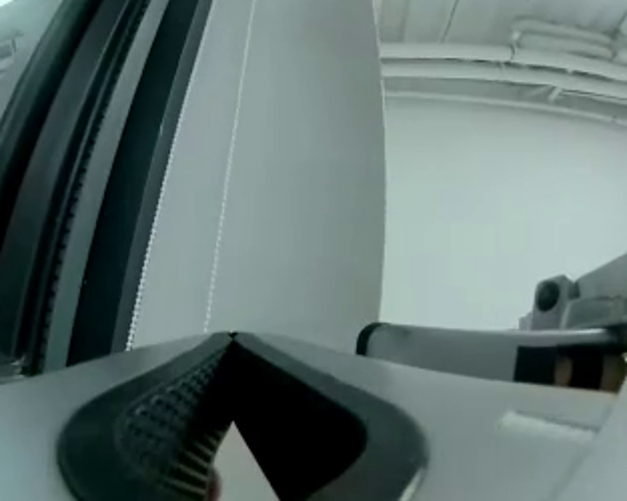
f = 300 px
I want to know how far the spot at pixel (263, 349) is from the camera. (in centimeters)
10.2 centimeters
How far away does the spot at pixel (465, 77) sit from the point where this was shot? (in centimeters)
163.2 centimeters
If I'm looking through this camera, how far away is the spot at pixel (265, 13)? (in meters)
0.317 meters
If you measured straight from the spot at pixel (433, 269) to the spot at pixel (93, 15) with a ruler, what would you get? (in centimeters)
198.6 centimeters
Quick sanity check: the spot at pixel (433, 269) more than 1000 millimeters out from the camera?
yes
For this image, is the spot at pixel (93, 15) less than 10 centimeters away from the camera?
no
